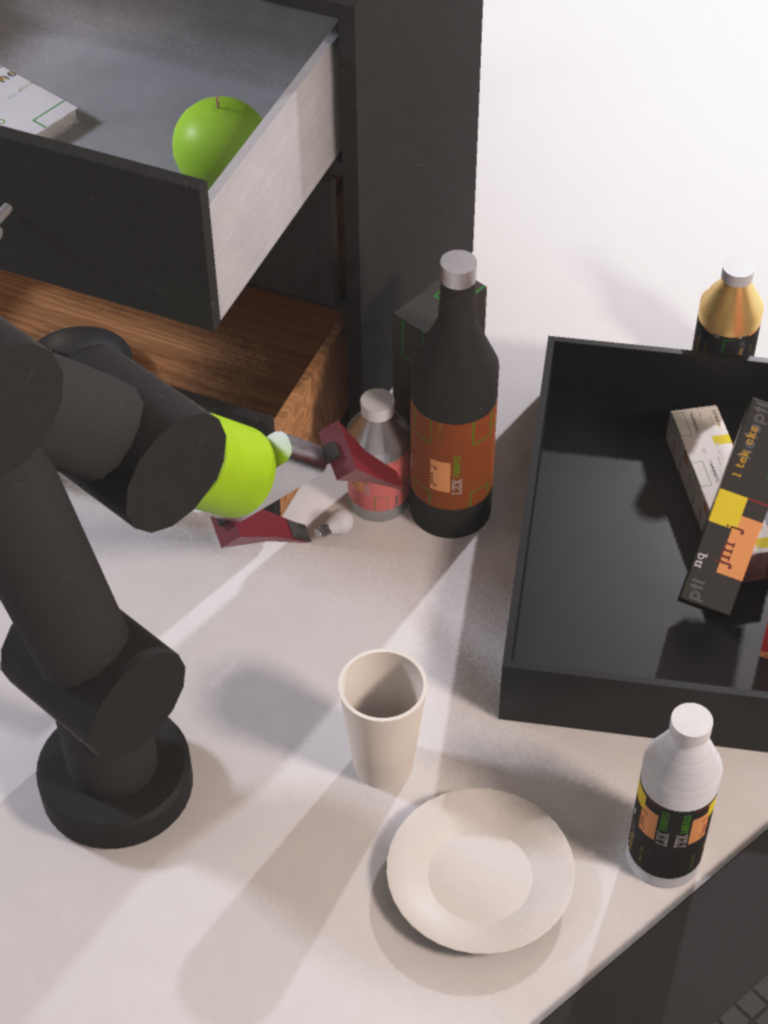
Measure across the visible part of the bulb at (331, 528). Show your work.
Actual size ≈ 3.4 cm
Edge pixels: (322, 538), (349, 513)
Apparent size = √((349 - 322)² + (538 - 513)²) = 37 px
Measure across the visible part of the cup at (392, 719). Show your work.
Actual size ≈ 6.1 cm
Edge pixels: (344, 719), (421, 719)
Apparent size = 421 - 344 = 77 px
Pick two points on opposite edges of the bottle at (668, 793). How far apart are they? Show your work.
Actual size ≈ 5.7 cm
Edge pixels: (638, 788), (714, 802)
Apparent size = √((714 - 638)² + (802 - 788)²) = 77 px
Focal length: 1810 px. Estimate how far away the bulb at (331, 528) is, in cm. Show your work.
Distance = focal length · actual size / apparent size = 1810 · 3.4 / 37 = 166.3 cm
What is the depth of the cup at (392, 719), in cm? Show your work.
Distance = focal length · actual size / apparent size = 1810 · 6.1 / 77 = 143.4 cm
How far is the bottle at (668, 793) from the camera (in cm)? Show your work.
Distance = focal length · actual size / apparent size = 1810 · 5.7 / 77 = 134.0 cm
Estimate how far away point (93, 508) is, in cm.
169.9
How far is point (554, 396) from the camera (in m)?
1.79
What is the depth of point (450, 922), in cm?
140.1
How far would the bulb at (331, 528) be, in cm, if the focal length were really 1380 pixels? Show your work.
Distance = focal length · actual size / apparent size = 1380 · 3.4 / 37 = 126.8 cm
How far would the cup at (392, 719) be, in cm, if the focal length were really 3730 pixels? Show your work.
Distance = focal length · actual size / apparent size = 3730 · 6.1 / 77 = 295.5 cm
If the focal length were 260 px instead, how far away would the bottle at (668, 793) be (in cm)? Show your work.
Distance = focal length · actual size / apparent size = 260 · 5.7 / 77 = 19.2 cm
